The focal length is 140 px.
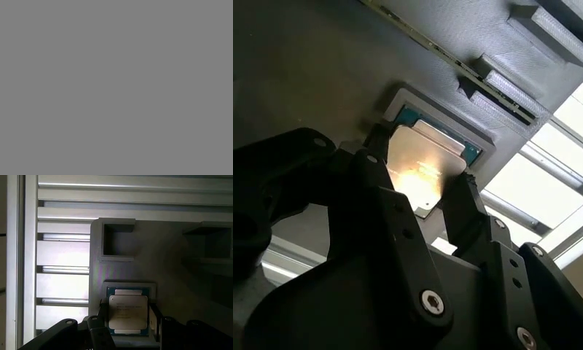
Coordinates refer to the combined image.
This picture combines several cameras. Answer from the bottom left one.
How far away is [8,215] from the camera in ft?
0.560

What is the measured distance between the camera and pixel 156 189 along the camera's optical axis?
0.562 feet

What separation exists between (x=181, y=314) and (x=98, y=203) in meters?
0.166

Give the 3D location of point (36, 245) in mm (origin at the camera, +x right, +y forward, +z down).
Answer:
(-98, 173, -23)

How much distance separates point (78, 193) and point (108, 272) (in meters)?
0.101

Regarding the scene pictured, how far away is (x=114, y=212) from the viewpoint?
6.74 inches

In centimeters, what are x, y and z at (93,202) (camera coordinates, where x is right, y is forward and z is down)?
(-2.8, 17.2, -7.4)

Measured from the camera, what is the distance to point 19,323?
177 mm

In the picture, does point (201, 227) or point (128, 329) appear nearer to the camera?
point (201, 227)

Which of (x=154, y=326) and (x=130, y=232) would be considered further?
(x=130, y=232)

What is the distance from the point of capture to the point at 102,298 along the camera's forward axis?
0.532 feet

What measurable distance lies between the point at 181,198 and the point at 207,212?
0.035 meters

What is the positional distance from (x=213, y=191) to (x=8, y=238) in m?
0.252

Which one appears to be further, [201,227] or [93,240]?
[93,240]

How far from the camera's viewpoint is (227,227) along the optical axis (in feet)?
0.431

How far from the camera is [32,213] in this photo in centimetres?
17.2

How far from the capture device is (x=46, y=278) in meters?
0.175
